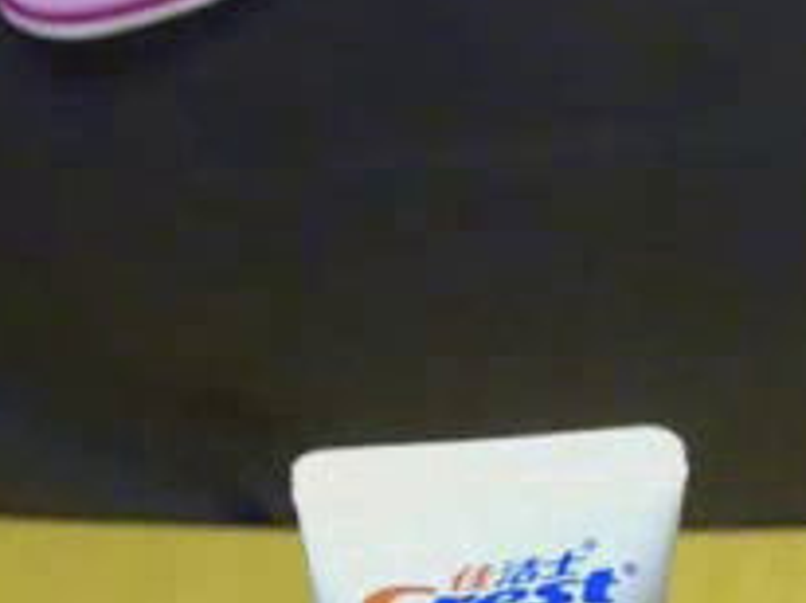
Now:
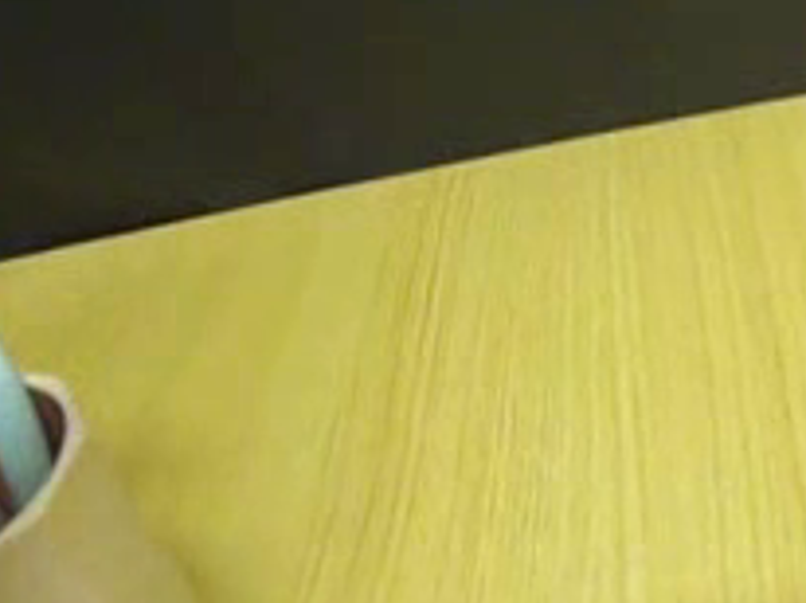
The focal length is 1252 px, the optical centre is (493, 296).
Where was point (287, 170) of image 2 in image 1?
[802, 508]
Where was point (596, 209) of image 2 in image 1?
out of view
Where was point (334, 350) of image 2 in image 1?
out of view
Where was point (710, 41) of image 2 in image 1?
out of view
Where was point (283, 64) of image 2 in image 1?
out of view
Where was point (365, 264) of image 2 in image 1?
out of view
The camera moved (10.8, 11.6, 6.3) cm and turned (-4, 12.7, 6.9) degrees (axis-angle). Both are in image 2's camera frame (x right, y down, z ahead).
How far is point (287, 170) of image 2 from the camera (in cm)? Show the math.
Match in image 1: (802, 508)
Lens distortion: too large to triangulate
Depth by eye ~ 49.6 cm
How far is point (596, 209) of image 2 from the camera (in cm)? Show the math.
Match in image 1: out of view, so can't triangulate
Depth by eye ~ 42.1 cm
